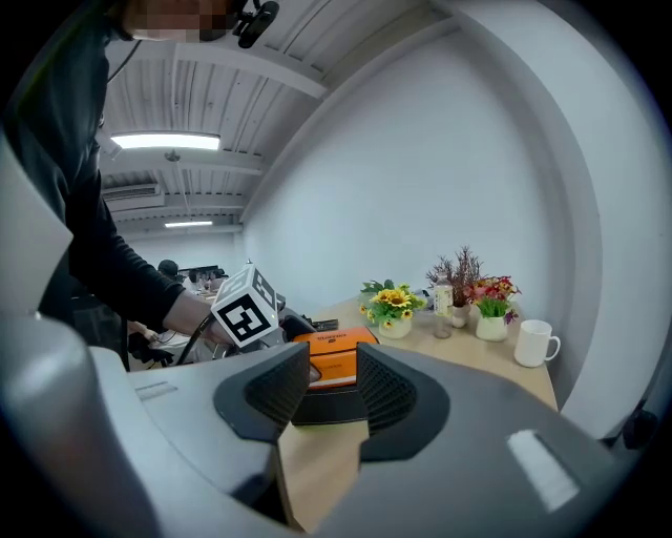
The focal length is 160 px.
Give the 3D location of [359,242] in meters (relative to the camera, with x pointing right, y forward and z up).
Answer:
(0.182, 1.265, 0.184)

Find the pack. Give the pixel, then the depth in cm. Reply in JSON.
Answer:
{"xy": [334, 353], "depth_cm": 23.2}

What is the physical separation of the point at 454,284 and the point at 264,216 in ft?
9.527

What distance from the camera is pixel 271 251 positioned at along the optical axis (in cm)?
253.9

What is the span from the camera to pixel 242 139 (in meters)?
1.718

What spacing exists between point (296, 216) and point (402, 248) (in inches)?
53.98

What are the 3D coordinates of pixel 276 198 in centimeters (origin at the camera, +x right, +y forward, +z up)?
(-91.6, 221.7, 101.4)

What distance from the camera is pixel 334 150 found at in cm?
131.2

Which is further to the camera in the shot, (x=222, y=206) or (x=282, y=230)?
(x=222, y=206)

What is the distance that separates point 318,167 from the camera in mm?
1497

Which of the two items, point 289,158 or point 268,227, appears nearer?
point 289,158

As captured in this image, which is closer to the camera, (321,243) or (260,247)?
(321,243)

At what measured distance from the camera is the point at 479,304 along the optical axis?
0.371 meters

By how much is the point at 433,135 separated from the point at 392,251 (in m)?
0.809

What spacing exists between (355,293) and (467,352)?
1.050 meters

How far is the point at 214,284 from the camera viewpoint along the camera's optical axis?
7.608ft

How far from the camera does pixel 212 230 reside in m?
3.475

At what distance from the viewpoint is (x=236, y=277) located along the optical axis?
0.209 m
